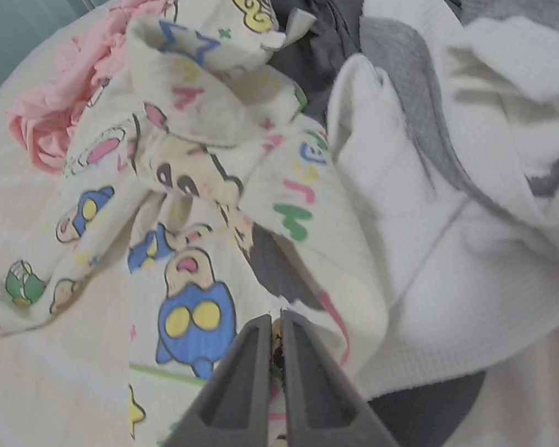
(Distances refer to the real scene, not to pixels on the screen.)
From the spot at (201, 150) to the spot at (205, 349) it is 7.9cm.
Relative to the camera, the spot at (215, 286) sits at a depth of 12.0cm.
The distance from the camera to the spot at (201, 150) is 9.9cm.
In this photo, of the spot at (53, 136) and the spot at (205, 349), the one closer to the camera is the spot at (205, 349).
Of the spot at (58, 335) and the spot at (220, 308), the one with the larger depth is the spot at (58, 335).
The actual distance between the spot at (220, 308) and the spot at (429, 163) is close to 10.4cm.
